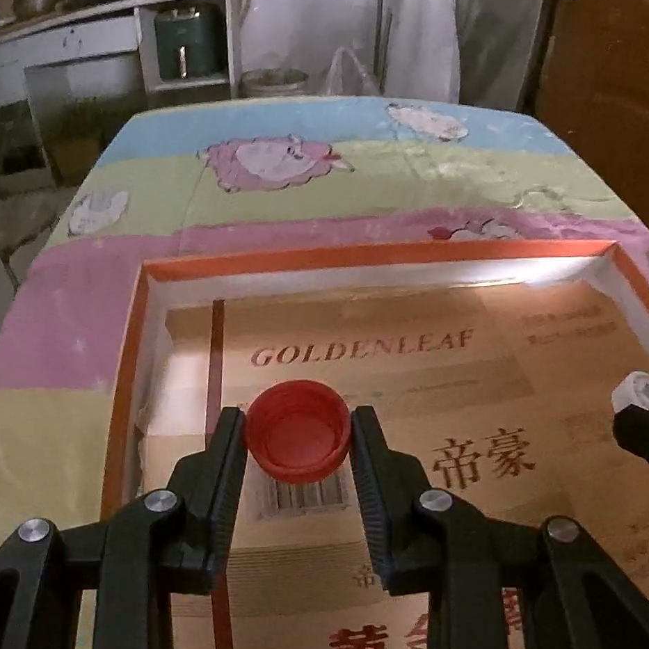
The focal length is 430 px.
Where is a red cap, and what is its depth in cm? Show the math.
Pixel: (298, 423)
Opposite edges: (297, 380), (297, 483)
Span in pixels = 483 - 380 = 103 px
Actual span ≈ 2.9 cm
Distance = focal length × actual span / span in pixels = 430 × 2.9 / 103 = 12.1 cm
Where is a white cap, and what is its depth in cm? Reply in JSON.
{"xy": [638, 389], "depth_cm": 13.8}
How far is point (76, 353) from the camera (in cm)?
20.8
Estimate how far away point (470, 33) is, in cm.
126.9
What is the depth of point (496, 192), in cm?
32.8
